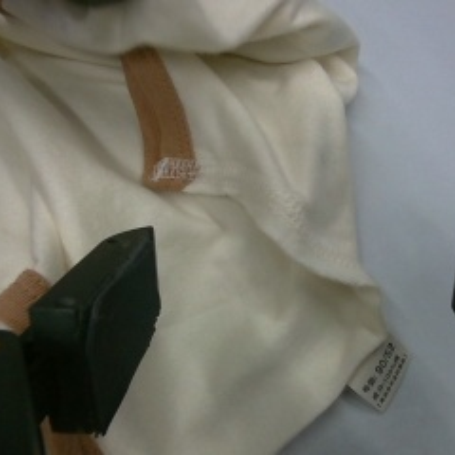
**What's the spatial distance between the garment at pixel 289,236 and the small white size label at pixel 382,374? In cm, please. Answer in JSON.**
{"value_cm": 5.2}

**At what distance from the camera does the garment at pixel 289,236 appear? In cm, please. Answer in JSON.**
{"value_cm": 10.3}

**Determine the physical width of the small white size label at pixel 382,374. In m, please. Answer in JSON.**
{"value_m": 0.012}

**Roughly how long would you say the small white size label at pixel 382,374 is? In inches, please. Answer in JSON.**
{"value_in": 0.8}

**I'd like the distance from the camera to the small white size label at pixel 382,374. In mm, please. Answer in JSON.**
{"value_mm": 119}

